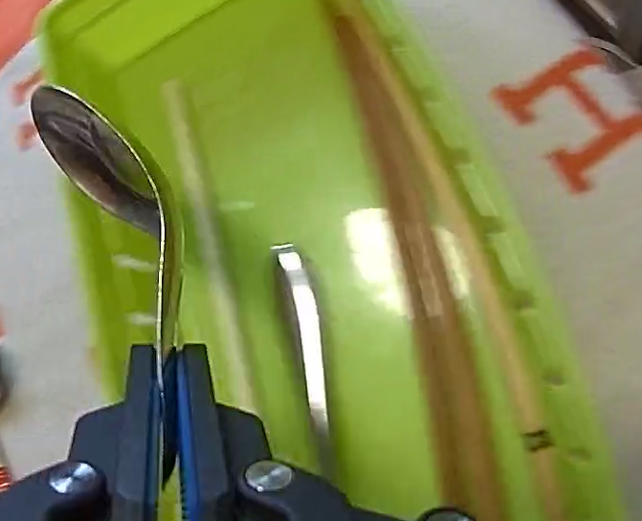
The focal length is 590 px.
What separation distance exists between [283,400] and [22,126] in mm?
185

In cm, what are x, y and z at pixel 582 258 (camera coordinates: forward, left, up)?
(16.4, -8.0, -0.1)

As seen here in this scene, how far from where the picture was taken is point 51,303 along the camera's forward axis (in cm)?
22.4

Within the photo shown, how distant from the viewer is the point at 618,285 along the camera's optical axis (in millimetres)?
159

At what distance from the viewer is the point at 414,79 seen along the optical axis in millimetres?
162

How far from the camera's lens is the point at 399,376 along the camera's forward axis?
174 millimetres

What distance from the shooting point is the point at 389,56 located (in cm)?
18.7

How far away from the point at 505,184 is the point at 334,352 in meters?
0.074

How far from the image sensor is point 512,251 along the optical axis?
133mm

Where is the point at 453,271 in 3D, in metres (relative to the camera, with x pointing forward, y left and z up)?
(0.173, -0.040, -0.004)

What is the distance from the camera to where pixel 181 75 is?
0.223 m

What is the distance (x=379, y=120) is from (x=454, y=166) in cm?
3.7

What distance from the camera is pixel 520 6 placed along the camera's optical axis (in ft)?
0.605

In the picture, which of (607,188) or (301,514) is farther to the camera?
(607,188)

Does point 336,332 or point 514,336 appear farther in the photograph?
point 336,332

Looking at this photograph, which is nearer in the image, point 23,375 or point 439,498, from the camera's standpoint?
point 439,498

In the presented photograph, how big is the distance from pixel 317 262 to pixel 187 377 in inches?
3.47
